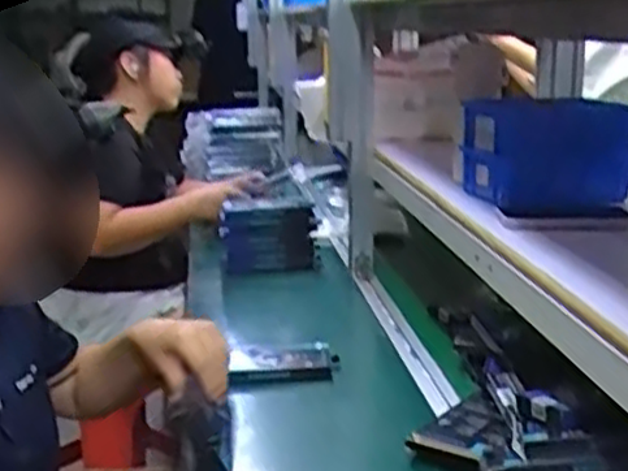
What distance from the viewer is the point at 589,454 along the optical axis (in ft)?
2.348

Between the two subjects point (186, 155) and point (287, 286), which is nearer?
point (287, 286)

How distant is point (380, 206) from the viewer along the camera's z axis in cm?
173.8

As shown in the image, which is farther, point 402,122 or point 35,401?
point 402,122

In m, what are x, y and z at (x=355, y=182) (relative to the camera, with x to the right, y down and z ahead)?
(0.074, -0.093, 1.532)

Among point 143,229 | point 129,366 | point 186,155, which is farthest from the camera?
point 186,155

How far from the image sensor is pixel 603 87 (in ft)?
6.873

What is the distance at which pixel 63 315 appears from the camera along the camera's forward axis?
1695 millimetres

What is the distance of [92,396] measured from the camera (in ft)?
3.609

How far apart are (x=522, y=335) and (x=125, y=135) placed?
882 mm

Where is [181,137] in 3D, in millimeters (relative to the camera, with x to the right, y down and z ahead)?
(-309, -229, 2031)

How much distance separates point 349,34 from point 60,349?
0.683m

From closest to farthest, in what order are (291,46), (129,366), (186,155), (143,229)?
1. (129,366)
2. (143,229)
3. (186,155)
4. (291,46)

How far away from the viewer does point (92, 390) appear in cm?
109.4

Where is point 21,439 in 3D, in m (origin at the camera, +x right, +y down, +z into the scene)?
(-0.311, 0.217, 0.933)

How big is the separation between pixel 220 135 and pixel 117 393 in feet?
3.336

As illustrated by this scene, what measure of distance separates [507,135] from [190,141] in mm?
1138

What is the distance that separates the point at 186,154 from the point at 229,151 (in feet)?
0.409

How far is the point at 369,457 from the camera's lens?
4.911ft

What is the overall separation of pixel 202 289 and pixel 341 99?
411mm

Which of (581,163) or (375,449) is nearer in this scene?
(581,163)

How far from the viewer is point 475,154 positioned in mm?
1089

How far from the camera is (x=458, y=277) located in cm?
181.2
